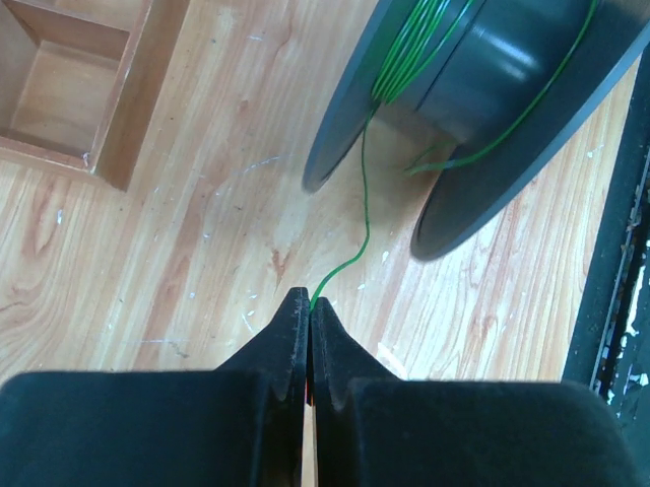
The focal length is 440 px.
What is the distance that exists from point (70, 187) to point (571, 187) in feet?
1.13

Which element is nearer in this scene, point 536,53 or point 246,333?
point 536,53

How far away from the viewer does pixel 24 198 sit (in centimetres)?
28.5

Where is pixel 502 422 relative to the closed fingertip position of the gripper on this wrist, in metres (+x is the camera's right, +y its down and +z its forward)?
(0.018, -0.007, -0.117)

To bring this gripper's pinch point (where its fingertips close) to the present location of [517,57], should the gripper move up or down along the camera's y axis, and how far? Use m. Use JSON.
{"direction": "up", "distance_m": 0.100}

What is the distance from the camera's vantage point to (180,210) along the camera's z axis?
291 millimetres

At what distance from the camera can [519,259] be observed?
0.993 ft

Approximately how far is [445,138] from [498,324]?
13.2 cm

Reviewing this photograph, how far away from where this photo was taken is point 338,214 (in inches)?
11.72

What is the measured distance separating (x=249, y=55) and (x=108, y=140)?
117mm

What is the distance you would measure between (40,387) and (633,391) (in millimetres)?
362

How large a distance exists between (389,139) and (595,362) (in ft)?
0.69

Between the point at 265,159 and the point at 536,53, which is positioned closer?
the point at 536,53

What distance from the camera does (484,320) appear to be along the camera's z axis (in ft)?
0.97

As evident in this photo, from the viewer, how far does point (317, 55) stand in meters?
0.31

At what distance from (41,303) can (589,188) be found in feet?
1.25

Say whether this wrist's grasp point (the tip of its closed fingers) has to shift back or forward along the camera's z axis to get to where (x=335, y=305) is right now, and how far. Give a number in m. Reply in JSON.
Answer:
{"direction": "forward", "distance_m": 0.141}

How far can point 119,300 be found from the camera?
0.923 ft

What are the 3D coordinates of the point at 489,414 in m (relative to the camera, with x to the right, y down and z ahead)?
(0.012, 0.013, 0.033)

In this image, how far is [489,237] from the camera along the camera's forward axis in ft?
0.99

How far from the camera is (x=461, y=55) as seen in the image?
192 mm

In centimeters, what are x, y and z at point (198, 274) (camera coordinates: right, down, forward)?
(-8.4, 2.0, 28.7)

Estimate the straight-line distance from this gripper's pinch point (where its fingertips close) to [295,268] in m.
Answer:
0.14

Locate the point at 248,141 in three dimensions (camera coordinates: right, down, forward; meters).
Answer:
(-0.053, -0.070, 0.299)

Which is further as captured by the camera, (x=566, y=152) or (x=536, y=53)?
(x=566, y=152)

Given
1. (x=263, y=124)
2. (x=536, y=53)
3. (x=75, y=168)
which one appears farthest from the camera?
(x=263, y=124)

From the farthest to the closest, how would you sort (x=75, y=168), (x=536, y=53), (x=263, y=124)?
1. (x=263, y=124)
2. (x=75, y=168)
3. (x=536, y=53)
